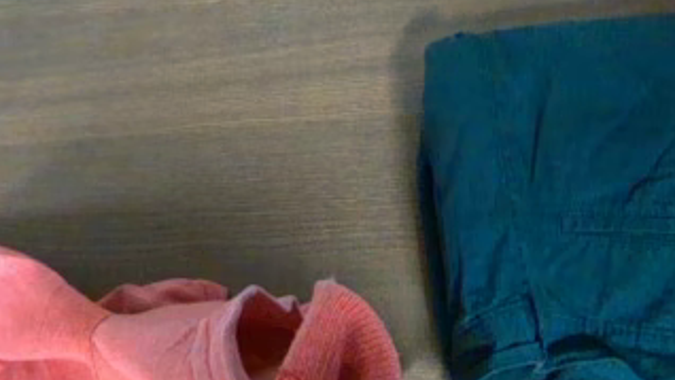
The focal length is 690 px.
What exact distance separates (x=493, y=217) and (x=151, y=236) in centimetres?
25.5

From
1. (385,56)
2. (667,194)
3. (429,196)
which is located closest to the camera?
(667,194)

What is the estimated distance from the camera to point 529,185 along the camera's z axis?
46.1cm

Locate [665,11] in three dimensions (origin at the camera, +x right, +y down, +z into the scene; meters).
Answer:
(0.244, -0.133, 0.541)

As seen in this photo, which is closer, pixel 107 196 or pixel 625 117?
pixel 625 117

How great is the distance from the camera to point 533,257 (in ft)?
1.456

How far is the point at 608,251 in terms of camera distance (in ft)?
1.466

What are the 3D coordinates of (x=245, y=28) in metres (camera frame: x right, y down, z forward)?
(-0.077, -0.132, 0.571)

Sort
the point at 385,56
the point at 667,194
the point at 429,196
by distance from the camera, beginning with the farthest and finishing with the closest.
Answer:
the point at 385,56
the point at 429,196
the point at 667,194

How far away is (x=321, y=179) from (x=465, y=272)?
0.145 m

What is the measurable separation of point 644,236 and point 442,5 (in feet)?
0.777

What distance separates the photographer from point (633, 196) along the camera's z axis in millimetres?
447

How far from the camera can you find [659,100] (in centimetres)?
46.3

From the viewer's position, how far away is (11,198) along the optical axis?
21.40 inches

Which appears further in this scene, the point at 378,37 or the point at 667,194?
the point at 378,37

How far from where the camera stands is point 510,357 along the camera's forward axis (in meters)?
0.401

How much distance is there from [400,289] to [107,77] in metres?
0.299

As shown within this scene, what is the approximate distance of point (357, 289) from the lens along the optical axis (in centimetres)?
49.6

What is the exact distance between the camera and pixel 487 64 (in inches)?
19.01

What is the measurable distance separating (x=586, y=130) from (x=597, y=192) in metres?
0.041

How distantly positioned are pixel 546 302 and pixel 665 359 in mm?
76

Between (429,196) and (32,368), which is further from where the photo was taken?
(429,196)

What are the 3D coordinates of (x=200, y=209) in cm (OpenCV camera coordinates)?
(-10.6, 1.5, 52.6)
